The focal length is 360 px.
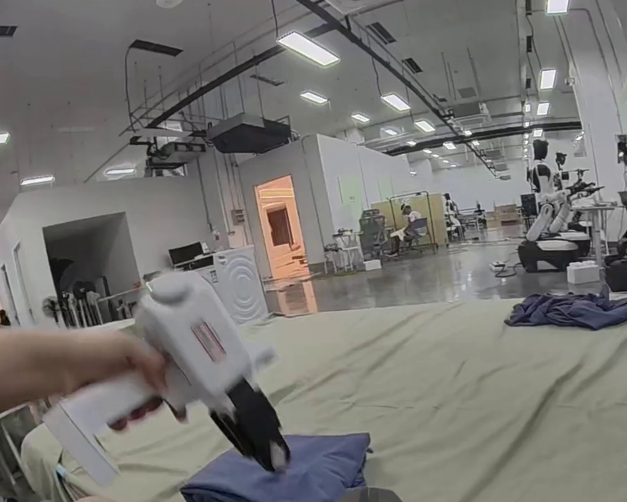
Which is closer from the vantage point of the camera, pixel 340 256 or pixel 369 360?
pixel 369 360

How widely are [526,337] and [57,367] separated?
0.873 meters

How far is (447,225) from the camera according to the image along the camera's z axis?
301.03 inches

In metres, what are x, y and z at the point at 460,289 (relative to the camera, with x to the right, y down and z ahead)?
(1.599, 0.384, 3.763)

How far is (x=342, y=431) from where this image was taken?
0.517 metres

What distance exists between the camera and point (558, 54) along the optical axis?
18.248 ft

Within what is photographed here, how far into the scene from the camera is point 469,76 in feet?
25.850

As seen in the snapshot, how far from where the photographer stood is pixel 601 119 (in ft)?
15.146

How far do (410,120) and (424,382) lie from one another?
342.10 inches

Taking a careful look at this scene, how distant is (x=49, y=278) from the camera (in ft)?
18.817

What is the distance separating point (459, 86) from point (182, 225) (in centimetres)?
728.7

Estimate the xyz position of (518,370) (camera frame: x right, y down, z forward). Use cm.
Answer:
(38.7, 21.2, 58.6)

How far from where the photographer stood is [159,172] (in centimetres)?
832.2

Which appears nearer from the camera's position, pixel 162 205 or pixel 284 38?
pixel 284 38

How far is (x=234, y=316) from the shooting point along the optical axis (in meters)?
3.269

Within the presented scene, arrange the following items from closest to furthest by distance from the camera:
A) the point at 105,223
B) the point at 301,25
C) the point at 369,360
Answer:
the point at 369,360 → the point at 301,25 → the point at 105,223

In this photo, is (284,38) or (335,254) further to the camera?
(335,254)

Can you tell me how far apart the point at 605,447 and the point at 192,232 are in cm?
871.1

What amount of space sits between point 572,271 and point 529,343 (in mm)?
2982

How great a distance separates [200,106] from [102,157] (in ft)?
8.503

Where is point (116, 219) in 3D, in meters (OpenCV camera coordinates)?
(-4.241, -0.878, 7.301)

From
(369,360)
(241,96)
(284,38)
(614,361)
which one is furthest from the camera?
(241,96)

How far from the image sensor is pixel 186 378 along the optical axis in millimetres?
298
